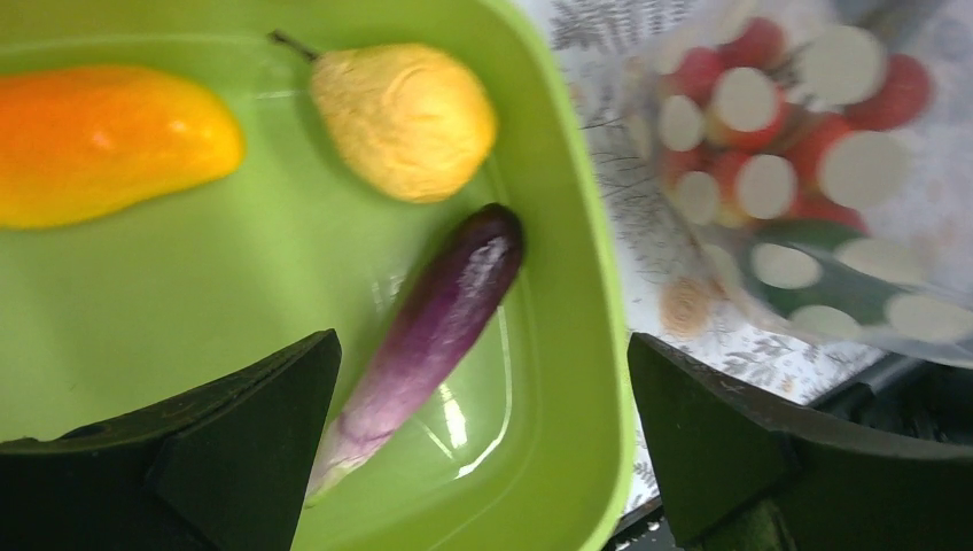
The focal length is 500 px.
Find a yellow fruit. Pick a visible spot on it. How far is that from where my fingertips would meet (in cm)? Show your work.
Where the fingertips would meet: pixel (481, 343), depth ≈ 14.9 cm
Yellow fruit: pixel (399, 98), depth ≈ 20.7 cm
Ahead = object depth - fingertip depth = 20.7 - 14.9 = 5.8 cm
Right of the fingertips ≈ -3.5 cm
Down from the fingertips ≈ -9.6 cm
Distance = √(ahead² + right² + down²) = √(5.8² + (-3.5)² + (-9.6)²) = 11.7 cm
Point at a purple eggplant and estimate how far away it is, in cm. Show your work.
Pixel: (467, 276)
Opposite edges: (340, 480), (509, 209)
Span in the image = √((509 - 340)² + (480 - 209)²) = 319 px
True span ≈ 15.5 cm
Depth = focal length × true span / span in the image = 500 × 15.5 / 319 = 24.3 cm
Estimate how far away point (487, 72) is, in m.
0.239
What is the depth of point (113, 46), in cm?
20.2
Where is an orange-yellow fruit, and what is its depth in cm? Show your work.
Pixel: (119, 134)
Opposite edges: (106, 64), (125, 207)
Span in the image = √((125 - 106)² + (207 - 64)²) = 144 px
True span ≈ 5.7 cm
Depth = focal length × true span / span in the image = 500 × 5.7 / 144 = 19.8 cm
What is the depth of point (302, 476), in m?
0.121
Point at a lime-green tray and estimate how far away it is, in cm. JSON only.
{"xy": [153, 295], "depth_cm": 23.4}
